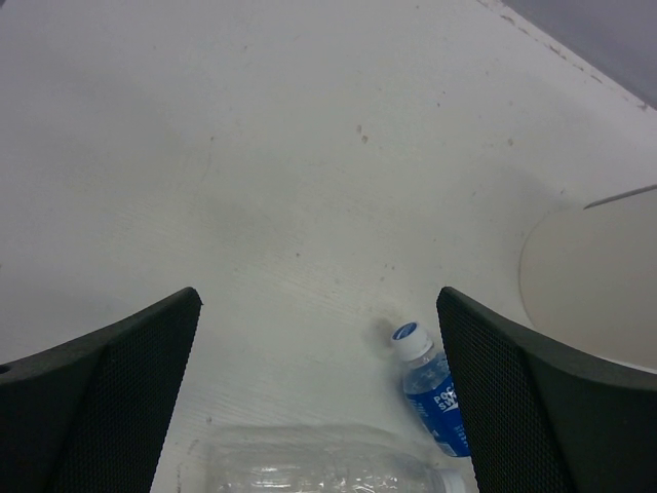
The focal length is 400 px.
The estimated distance from the spot at <81, 137> to the blue-labelled bottle near <436, 395> is 0.348 m.
The estimated distance from the spot at <119, 405> to the bin wall near <595, 277> is 0.373 m.
The estimated distance from the spot at <154, 175> to the spot at <603, 337> is 0.411 m.
The estimated distance from the spot at <620, 64> to the spot at <575, 180> is 0.190 m.
From where the picture was taken, the blue-labelled bottle near <436, 395> is about 0.324 m away.
